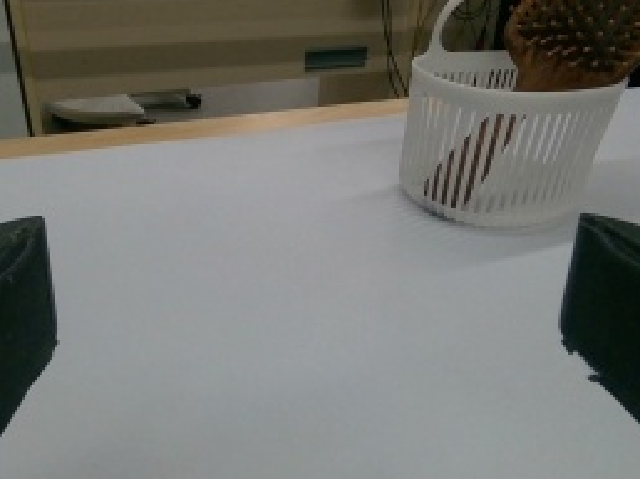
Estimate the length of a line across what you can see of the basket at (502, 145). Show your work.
Actual size ≈ 12.4 cm
Edge pixels: (413, 74), (597, 149)
Size in the image = √((597 - 413)² + (149 - 74)²) = 199 px
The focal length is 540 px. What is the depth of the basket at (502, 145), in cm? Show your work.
Depth = focal length · actual size / size in the image = 540 · 12.4 / 199 = 33.6 cm
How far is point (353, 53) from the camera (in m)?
1.659
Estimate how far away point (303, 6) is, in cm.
153.1
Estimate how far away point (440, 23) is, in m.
0.359
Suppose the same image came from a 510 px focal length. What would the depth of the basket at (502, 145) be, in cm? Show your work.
Depth = focal length · actual size / size in the image = 510 · 12.4 / 199 = 31.8 cm
